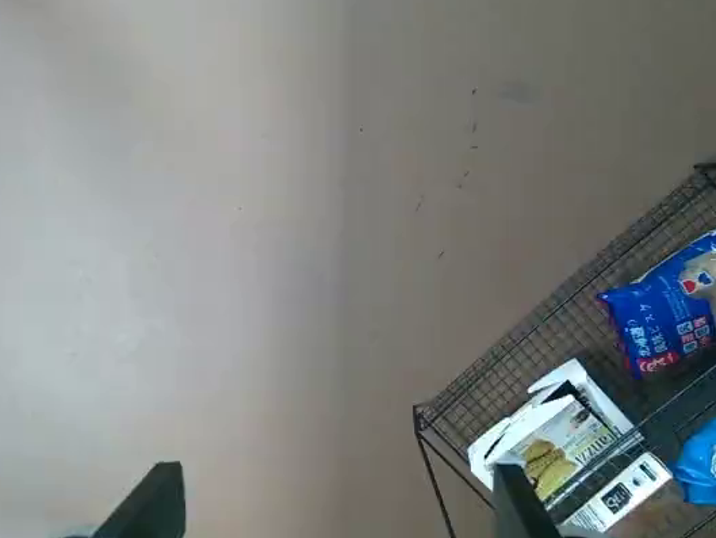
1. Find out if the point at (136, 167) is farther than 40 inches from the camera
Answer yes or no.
No
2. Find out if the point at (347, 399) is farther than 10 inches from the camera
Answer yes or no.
Yes
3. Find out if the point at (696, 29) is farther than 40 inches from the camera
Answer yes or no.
No
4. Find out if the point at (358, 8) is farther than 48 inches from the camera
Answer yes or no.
No
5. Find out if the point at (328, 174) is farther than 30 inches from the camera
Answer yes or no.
No
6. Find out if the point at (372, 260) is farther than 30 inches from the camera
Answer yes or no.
No
